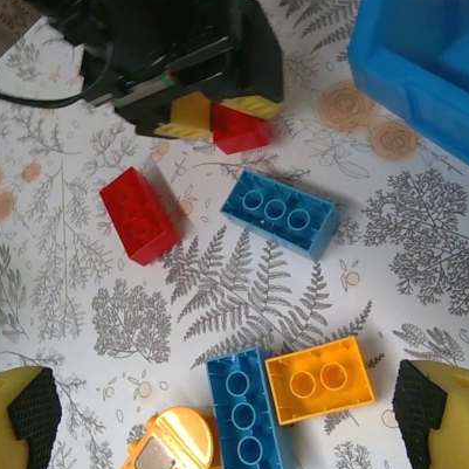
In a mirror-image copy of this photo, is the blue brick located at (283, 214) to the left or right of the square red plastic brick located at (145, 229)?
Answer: left
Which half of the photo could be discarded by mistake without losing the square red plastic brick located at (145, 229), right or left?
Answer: right
